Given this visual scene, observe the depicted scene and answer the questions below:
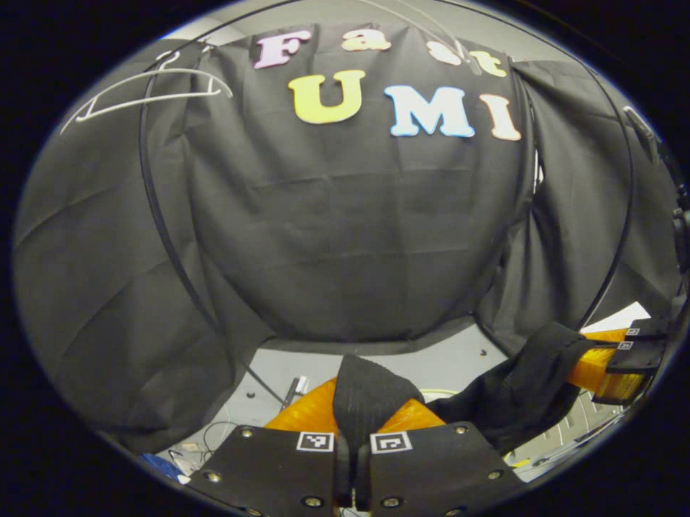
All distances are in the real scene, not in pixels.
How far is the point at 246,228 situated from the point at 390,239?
557 millimetres

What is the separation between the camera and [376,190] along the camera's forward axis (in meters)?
0.807

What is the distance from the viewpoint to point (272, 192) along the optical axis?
79.6cm

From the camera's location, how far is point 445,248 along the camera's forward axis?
859 mm

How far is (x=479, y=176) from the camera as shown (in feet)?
2.470

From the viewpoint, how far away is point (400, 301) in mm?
988

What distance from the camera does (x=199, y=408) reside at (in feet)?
2.170

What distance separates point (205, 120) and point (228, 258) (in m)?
0.701

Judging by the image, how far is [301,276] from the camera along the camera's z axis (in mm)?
925

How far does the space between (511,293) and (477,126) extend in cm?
87.2

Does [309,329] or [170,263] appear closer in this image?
[170,263]

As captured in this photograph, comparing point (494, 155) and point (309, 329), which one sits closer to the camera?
point (494, 155)

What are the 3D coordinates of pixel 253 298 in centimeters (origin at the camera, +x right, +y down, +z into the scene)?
(-41.7, 20.3, 97.1)

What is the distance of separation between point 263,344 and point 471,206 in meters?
1.288

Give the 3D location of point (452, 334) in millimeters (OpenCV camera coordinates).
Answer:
(582, 467, 1089)

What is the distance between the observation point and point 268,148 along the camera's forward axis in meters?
0.753

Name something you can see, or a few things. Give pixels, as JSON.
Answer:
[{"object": "cloth", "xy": [364, 391]}, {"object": "black knitted garment", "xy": [525, 388]}, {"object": "bare white hanger", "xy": [144, 90]}]

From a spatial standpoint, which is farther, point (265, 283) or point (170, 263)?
point (265, 283)
